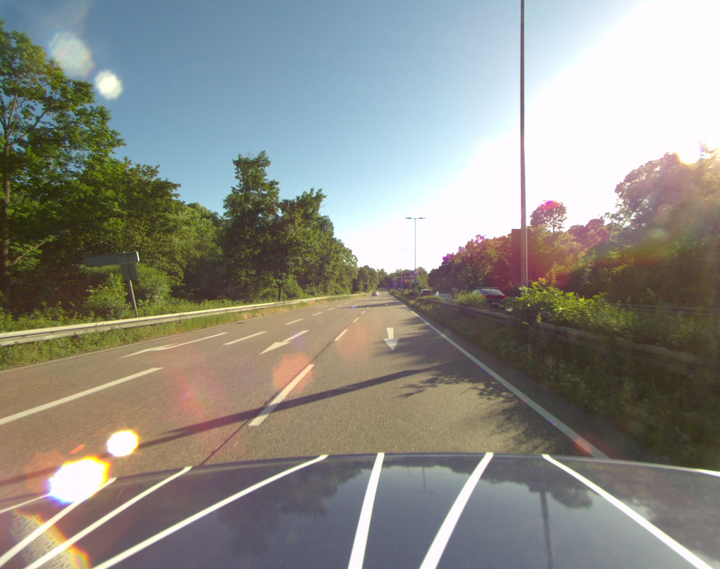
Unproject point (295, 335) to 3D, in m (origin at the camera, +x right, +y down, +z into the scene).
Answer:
(-2.46, 2.00, 12.66)

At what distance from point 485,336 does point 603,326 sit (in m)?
3.85

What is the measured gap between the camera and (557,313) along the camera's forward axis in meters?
6.25

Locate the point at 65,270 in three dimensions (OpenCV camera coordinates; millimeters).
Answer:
(-25244, -1139, 29664)

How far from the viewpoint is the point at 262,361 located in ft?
26.6

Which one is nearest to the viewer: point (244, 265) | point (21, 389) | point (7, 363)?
point (21, 389)

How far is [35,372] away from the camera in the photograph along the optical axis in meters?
8.04

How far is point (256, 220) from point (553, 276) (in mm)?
29017

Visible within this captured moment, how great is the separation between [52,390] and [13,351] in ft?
9.45

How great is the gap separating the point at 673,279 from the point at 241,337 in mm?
26014

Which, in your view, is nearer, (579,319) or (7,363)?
(579,319)

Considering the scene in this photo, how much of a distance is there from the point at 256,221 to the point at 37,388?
2258 cm

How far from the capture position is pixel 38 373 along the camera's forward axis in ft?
26.0

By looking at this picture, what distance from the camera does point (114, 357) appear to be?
963cm

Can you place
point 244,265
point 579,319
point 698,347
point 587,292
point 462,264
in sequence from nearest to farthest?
point 698,347 < point 579,319 < point 587,292 < point 244,265 < point 462,264

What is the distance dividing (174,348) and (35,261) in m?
16.7

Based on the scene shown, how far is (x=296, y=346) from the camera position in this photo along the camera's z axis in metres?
10.1

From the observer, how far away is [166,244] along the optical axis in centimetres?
3206

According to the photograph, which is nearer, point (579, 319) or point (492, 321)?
point (579, 319)

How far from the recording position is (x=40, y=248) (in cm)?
2282

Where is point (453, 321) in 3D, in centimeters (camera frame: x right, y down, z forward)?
(395, 152, 1307)

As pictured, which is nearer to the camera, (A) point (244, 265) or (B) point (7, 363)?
(B) point (7, 363)

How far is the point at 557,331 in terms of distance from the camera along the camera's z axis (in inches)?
235
